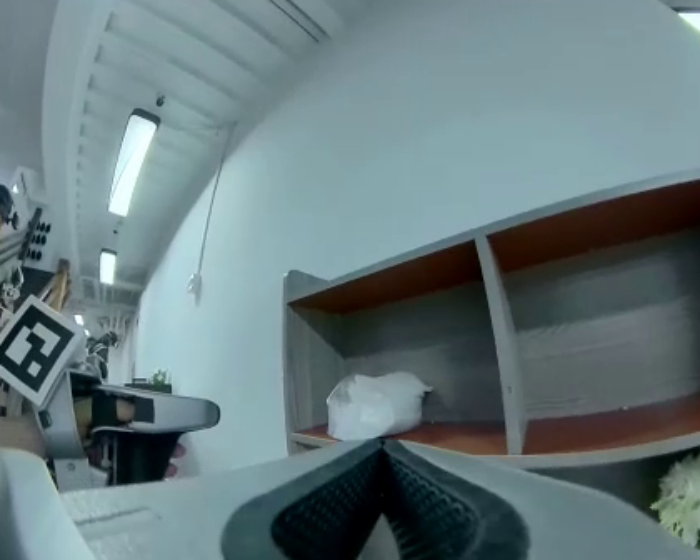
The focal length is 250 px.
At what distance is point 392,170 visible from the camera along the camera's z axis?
0.497 metres

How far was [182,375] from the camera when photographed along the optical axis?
1.117 m

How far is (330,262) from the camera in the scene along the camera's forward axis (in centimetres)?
54.6

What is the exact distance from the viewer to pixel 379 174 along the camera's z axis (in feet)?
1.702

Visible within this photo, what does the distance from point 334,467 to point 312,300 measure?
33.0cm

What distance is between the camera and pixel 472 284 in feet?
1.110

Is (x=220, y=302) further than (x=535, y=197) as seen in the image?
Yes

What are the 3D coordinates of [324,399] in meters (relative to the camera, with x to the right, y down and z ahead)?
(-0.048, 0.198, 0.395)

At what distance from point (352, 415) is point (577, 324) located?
30.5 centimetres

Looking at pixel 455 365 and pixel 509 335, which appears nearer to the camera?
pixel 509 335

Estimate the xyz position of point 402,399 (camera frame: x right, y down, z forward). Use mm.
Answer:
(64, 149, 288)

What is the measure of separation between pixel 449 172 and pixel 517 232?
0.240 meters

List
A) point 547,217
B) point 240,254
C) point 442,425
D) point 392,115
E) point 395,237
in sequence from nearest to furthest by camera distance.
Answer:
point 547,217
point 442,425
point 395,237
point 392,115
point 240,254

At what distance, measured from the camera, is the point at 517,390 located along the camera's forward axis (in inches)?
7.32

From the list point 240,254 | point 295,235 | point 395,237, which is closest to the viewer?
point 395,237

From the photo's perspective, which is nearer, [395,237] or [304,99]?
[395,237]

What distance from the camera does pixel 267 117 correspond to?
113.5cm

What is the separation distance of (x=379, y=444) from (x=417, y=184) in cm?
44.5

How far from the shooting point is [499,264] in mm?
272

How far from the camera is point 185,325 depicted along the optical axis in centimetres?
117.8

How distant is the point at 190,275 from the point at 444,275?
1369 millimetres

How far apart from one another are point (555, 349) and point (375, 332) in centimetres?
28.1

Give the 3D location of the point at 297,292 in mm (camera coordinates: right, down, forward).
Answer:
(-88, 20, 424)
